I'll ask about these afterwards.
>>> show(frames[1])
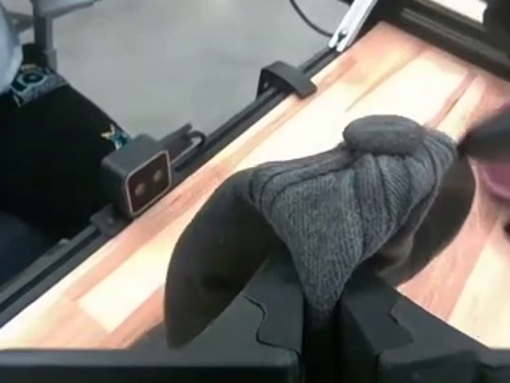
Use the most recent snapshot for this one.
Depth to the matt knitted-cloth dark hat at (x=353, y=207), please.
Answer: Approximately 3.6 inches.
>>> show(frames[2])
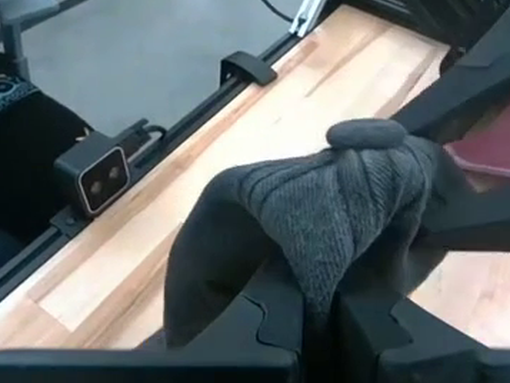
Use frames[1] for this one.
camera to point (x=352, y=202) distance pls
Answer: Approximately 3.6 inches.
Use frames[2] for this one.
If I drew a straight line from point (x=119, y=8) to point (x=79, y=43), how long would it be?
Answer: Approximately 12.3 inches.
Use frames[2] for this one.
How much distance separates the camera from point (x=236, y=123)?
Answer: Approximately 17.6 inches.
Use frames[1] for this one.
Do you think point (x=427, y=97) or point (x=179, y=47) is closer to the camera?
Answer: Point (x=427, y=97).
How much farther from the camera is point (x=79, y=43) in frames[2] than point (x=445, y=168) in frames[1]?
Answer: 71.4 inches.
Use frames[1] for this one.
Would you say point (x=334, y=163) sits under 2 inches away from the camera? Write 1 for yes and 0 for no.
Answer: 0
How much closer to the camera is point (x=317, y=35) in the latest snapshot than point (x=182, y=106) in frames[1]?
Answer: 45.4 inches.
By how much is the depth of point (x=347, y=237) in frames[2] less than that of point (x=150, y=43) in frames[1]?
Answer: 72.9 inches.
